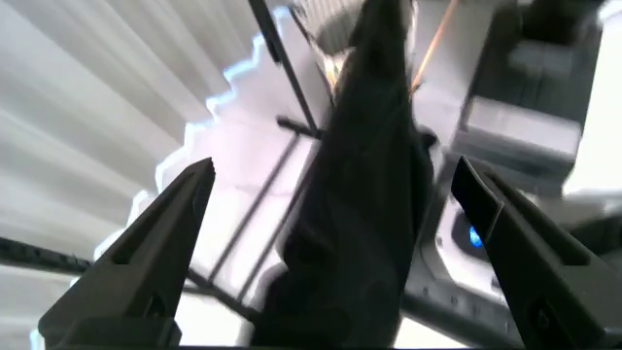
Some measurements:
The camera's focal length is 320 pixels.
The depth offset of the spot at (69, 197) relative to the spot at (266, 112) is -361 mm.
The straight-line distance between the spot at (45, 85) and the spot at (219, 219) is 695 mm.
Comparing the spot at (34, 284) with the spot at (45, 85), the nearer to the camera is the spot at (45, 85).
